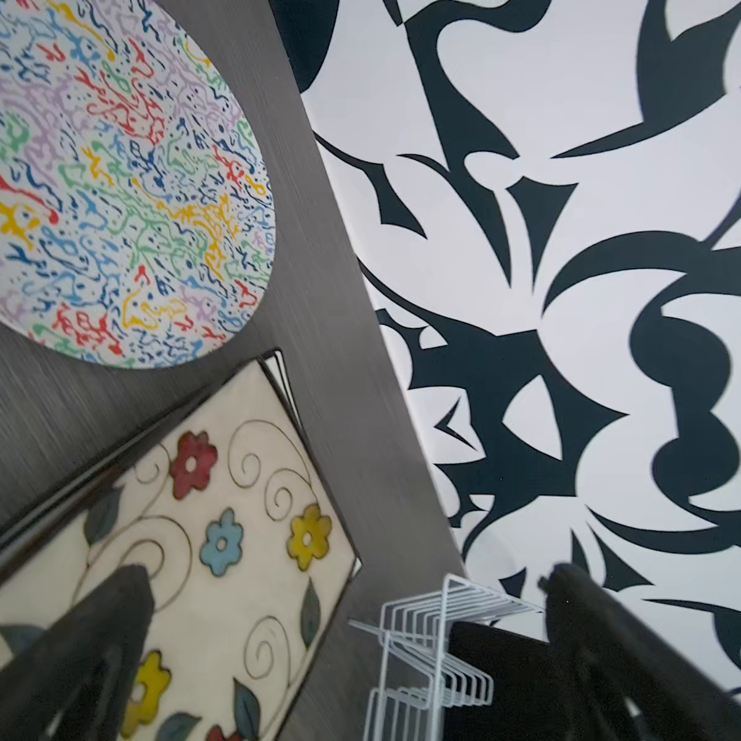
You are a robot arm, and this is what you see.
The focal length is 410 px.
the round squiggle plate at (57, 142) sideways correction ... 16.8 cm to the left
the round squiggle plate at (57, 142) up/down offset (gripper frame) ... 8.2 cm up
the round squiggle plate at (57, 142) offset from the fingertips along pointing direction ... 21.7 cm
